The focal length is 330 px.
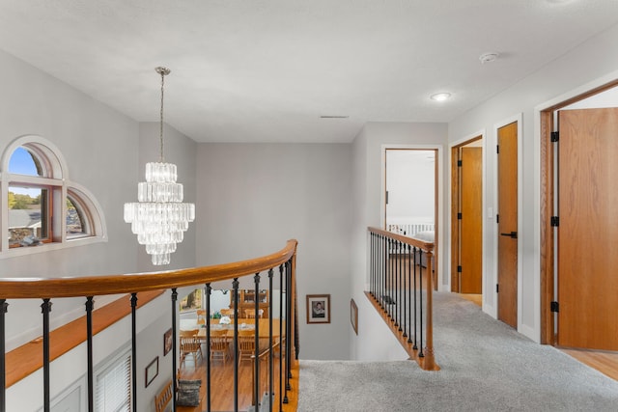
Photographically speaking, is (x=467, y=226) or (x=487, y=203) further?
(x=467, y=226)

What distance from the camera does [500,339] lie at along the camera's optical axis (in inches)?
122

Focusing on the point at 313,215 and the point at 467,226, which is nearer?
the point at 467,226

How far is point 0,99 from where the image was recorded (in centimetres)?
268

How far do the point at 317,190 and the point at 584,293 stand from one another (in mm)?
4731

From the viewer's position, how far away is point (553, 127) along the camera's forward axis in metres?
2.95

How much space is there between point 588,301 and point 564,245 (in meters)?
0.50

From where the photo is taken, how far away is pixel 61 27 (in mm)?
2352

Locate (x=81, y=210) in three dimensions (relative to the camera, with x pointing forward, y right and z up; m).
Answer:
(4.06, -2.78, -0.06)

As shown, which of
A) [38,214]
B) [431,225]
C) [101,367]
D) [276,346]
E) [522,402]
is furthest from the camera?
[431,225]

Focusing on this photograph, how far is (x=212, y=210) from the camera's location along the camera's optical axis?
6773 millimetres

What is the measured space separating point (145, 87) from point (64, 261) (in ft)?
6.68

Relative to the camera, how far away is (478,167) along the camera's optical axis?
189 inches

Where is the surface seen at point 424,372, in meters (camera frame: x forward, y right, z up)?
(2.48, 0.86, -1.25)

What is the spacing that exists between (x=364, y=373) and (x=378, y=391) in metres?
0.23

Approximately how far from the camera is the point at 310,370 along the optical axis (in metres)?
2.52

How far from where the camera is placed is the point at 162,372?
5.79 meters

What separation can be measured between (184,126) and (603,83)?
513cm

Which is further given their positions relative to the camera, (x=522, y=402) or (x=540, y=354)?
(x=540, y=354)

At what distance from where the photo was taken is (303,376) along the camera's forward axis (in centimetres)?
242

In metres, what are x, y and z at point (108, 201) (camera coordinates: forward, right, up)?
(4.29, -2.58, 0.06)

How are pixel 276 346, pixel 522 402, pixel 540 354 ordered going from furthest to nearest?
1. pixel 276 346
2. pixel 540 354
3. pixel 522 402

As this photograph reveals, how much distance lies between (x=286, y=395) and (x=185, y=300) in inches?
311
